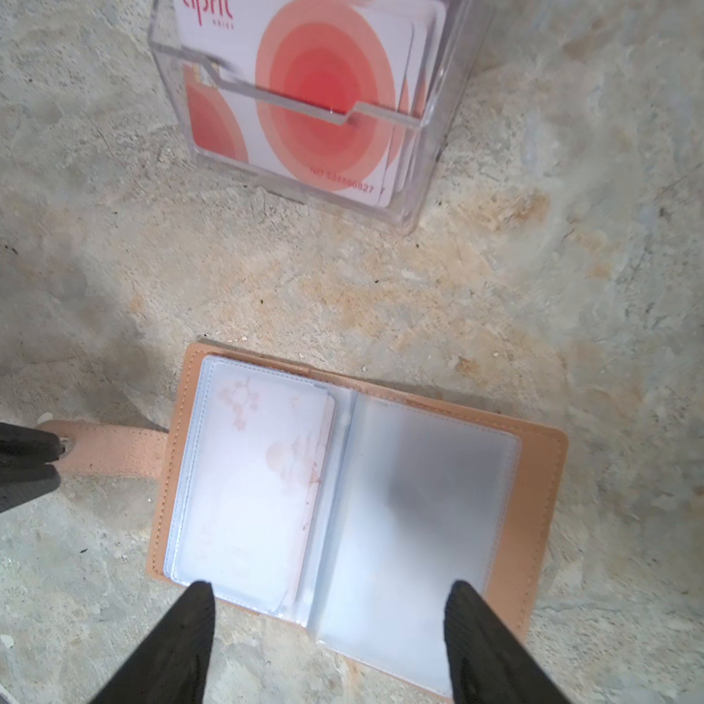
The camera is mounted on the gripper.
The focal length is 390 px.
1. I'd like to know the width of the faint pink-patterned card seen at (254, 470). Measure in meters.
0.062 m
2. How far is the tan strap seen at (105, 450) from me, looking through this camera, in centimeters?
19.2 cm
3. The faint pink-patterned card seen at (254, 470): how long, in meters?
0.096 m
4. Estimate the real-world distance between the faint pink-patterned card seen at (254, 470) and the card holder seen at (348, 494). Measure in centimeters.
4.2 cm
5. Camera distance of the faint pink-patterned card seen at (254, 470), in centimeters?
17.3 cm
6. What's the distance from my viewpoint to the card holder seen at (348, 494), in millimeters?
166 mm
